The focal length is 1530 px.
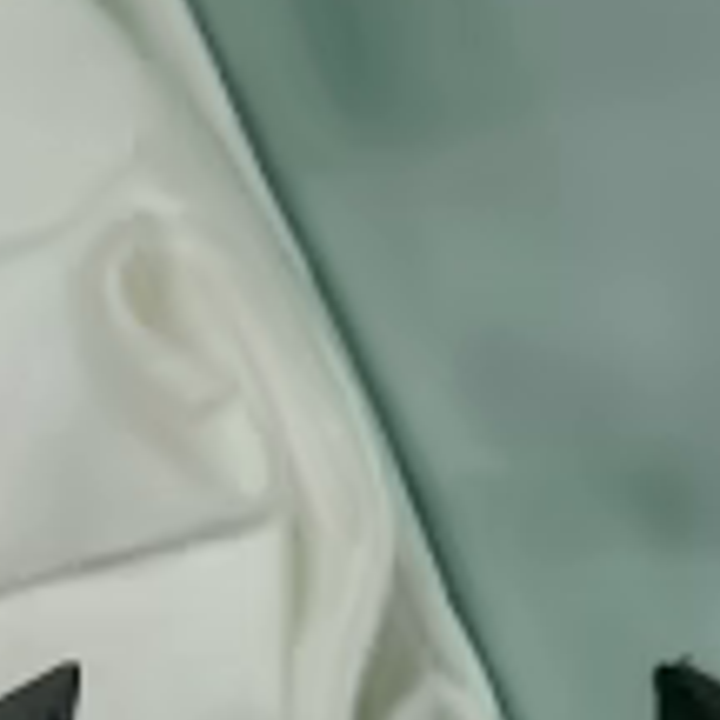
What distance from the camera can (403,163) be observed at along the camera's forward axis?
0.211m

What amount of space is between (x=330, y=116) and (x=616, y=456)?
62 millimetres

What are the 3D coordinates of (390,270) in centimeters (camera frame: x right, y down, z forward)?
(0.4, -1.3, 22.1)

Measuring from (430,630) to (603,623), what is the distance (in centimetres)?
3.2

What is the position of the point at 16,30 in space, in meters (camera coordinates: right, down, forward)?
(-0.055, -0.053, 0.247)

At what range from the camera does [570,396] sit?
209 millimetres

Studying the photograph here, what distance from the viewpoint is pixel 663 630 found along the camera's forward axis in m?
0.216

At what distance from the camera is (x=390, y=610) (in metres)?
0.248

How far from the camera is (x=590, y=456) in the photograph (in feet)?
0.694

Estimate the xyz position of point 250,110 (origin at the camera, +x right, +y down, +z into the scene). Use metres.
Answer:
(-0.016, -0.037, 0.227)

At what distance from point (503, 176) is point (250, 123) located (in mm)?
46

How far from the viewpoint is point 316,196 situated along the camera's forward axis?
0.735 feet

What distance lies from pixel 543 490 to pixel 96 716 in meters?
0.131

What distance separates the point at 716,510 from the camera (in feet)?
0.661

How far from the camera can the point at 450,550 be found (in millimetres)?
237

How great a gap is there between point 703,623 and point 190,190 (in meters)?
0.100

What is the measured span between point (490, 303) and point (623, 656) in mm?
57

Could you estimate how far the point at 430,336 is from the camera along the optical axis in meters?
0.221
